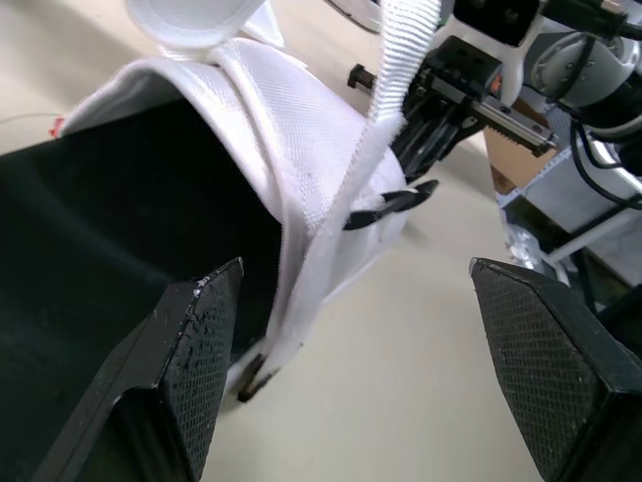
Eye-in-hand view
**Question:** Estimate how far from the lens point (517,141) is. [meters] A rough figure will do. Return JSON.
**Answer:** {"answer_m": 0.22}

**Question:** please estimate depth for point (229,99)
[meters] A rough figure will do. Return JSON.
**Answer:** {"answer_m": 0.11}

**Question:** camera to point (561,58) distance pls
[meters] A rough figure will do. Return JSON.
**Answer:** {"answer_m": 0.27}

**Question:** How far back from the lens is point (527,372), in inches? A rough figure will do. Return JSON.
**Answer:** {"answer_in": 3}

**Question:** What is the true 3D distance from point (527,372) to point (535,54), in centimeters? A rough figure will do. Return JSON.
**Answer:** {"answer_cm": 27}

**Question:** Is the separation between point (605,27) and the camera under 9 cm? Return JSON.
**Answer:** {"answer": false}

